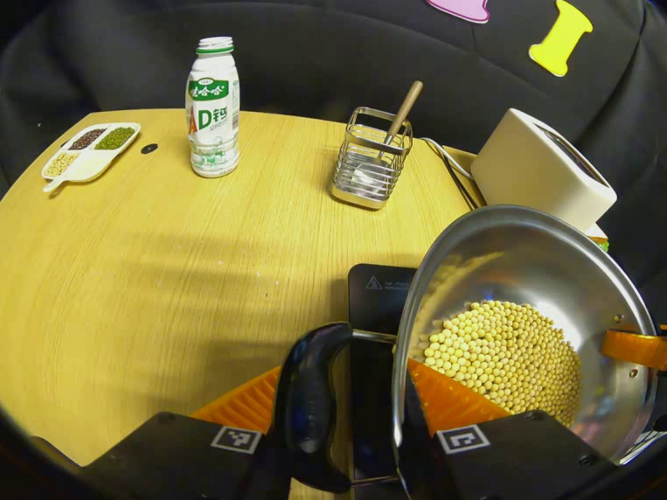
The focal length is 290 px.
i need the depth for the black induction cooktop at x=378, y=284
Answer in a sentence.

Looking through the camera, the black induction cooktop at x=378, y=284 is about 21.8cm away.

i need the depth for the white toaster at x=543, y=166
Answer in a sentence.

Looking through the camera, the white toaster at x=543, y=166 is about 27.2cm away.

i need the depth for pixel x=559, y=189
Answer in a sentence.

Looking through the camera, pixel x=559, y=189 is about 24.9cm away.

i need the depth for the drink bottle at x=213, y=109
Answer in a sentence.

Looking through the camera, the drink bottle at x=213, y=109 is about 25.5cm away.

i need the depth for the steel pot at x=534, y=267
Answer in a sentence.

Looking through the camera, the steel pot at x=534, y=267 is about 20.5cm away.

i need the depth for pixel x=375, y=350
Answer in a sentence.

Looking through the camera, pixel x=375, y=350 is about 16.7cm away.

